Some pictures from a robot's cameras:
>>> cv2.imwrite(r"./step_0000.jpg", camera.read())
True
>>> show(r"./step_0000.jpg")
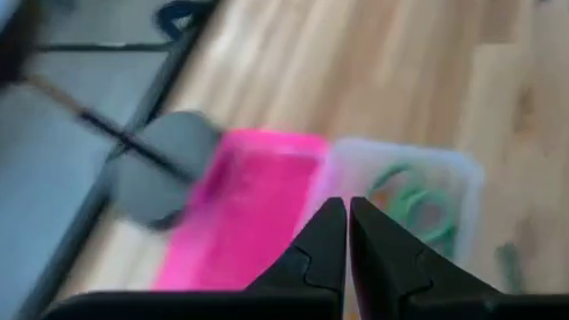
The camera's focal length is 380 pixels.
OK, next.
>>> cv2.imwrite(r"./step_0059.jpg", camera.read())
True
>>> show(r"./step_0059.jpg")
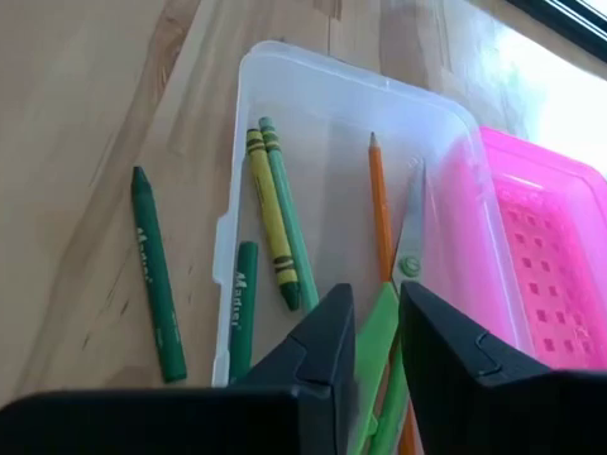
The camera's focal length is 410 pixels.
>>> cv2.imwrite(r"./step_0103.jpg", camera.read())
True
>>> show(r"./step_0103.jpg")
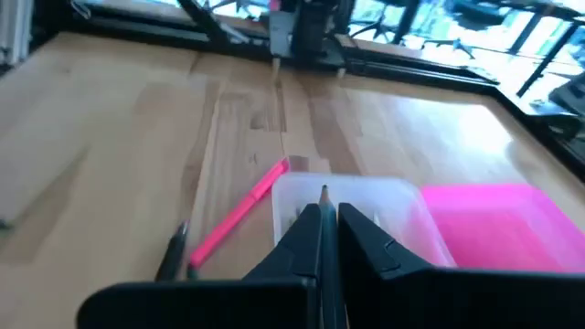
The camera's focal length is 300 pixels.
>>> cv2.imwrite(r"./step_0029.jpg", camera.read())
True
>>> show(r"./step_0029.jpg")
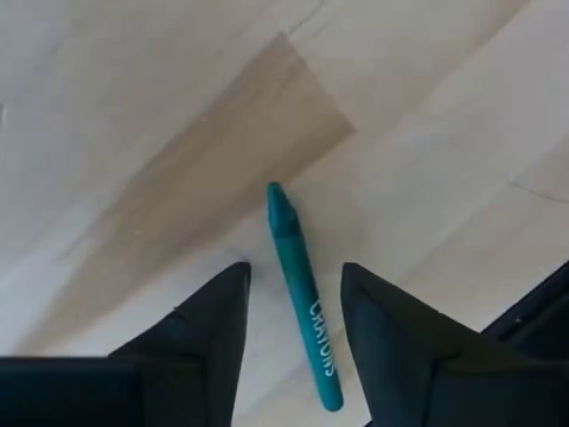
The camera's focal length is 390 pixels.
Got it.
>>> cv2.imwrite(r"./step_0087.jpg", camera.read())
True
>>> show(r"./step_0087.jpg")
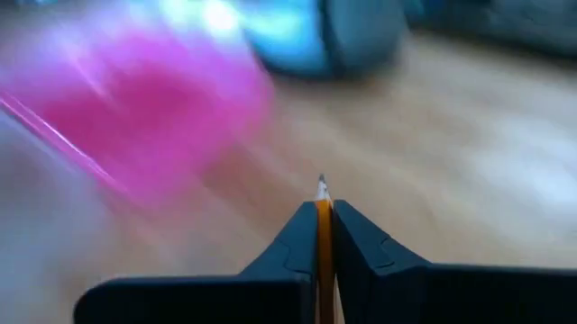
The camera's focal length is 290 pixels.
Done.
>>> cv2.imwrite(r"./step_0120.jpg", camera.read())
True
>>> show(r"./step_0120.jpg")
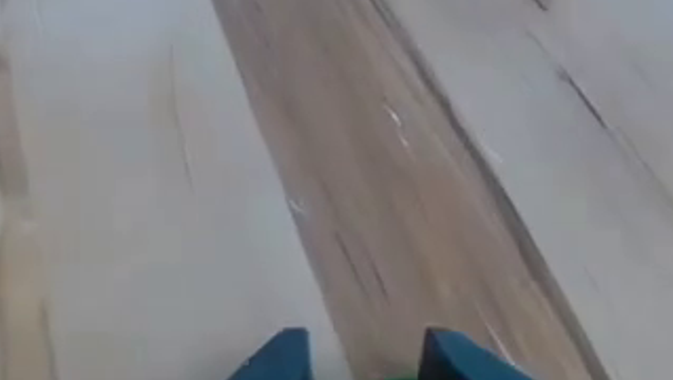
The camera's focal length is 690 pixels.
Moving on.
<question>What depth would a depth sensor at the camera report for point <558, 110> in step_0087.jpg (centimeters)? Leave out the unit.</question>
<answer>22.7</answer>
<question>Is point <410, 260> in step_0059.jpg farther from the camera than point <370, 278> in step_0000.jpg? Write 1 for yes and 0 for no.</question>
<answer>1</answer>
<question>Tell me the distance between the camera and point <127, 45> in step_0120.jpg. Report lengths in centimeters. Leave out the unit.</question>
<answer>11.7</answer>
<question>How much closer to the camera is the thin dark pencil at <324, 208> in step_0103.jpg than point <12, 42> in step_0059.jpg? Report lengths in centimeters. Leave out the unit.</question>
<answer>8.2</answer>
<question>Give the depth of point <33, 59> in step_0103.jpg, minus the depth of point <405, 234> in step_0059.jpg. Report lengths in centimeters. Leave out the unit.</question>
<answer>13.6</answer>
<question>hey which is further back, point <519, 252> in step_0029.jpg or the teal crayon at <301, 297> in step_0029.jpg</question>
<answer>point <519, 252> in step_0029.jpg</answer>
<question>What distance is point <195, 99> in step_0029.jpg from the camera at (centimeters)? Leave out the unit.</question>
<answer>8.3</answer>
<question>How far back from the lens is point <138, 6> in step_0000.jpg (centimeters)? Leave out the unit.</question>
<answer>292.3</answer>
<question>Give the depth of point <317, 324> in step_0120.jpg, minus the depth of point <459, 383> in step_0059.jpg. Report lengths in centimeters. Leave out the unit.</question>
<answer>3.5</answer>
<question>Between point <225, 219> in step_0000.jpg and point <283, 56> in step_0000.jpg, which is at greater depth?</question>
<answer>point <283, 56> in step_0000.jpg</answer>
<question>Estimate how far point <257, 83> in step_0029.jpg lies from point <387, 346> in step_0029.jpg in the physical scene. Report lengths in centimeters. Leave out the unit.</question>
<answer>6.1</answer>
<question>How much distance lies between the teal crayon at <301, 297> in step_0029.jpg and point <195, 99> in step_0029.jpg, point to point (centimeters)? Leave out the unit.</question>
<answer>6.0</answer>
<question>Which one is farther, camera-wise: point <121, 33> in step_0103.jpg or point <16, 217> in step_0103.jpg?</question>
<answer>point <121, 33> in step_0103.jpg</answer>
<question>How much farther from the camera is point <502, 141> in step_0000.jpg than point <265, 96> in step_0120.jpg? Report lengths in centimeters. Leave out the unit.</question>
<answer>21.0</answer>
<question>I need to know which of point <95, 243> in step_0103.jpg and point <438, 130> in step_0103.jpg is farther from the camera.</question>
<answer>point <438, 130> in step_0103.jpg</answer>
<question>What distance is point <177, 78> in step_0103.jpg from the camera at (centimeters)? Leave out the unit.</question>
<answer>38.7</answer>
